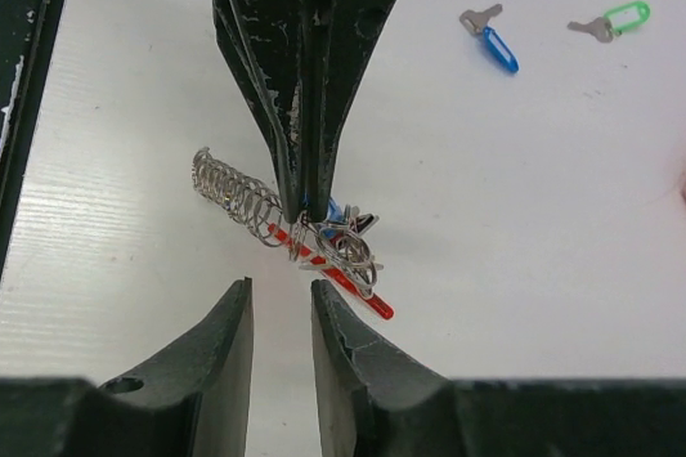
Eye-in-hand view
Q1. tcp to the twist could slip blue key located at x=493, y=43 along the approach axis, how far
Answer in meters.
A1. 0.31m

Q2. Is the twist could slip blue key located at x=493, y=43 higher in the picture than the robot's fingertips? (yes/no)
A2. yes

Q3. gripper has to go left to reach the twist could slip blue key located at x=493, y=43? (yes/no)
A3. no

